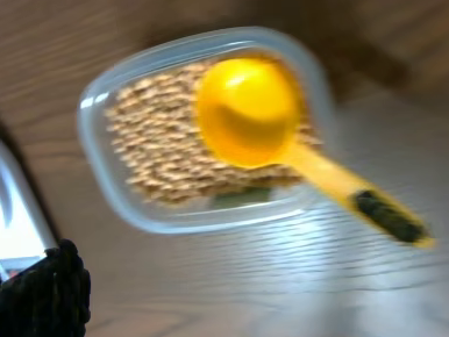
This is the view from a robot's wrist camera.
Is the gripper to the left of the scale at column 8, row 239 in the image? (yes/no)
no
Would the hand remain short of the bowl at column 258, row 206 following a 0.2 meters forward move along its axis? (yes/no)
no
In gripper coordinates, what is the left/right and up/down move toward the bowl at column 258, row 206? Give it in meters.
left 0.001, then down 0.075
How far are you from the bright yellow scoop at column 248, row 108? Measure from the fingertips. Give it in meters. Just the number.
0.144
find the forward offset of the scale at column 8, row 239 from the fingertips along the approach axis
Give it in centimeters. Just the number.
22.3
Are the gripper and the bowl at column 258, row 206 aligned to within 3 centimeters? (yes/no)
no
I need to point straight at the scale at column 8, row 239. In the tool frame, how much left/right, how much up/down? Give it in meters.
left 0.254, then down 0.187
